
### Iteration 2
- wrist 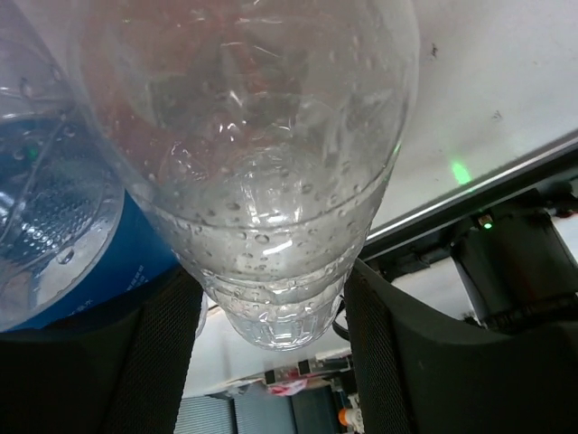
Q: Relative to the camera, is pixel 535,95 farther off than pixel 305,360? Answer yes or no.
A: no
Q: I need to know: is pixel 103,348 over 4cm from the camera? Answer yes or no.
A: yes
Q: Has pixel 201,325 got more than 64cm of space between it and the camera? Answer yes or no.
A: no
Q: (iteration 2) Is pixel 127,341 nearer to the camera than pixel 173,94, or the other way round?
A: pixel 127,341

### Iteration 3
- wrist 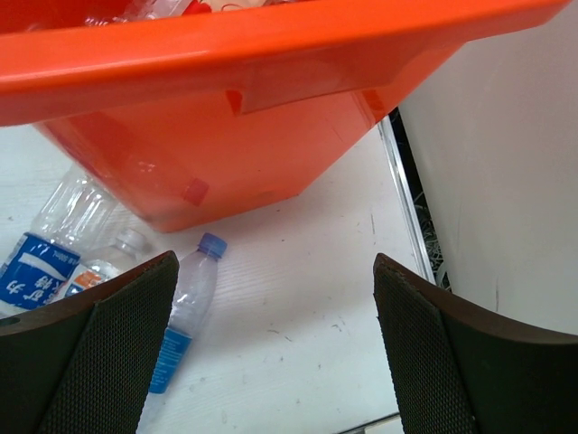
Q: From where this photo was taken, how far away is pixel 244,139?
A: about 22.1cm

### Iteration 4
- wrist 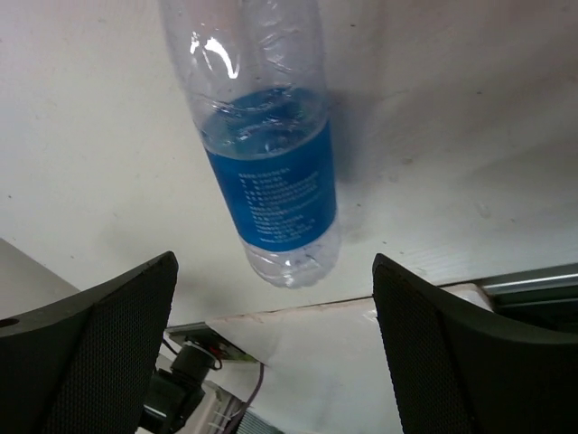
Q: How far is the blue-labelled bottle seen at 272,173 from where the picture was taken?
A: about 15.8cm
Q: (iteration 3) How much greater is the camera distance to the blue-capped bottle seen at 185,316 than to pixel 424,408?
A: about 30.2cm
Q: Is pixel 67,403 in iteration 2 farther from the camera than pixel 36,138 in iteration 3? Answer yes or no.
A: no
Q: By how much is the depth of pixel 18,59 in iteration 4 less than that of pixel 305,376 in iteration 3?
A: 19.2cm
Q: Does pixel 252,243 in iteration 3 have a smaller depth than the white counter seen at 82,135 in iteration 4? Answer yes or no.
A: no
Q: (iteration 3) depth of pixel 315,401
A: about 45.3cm
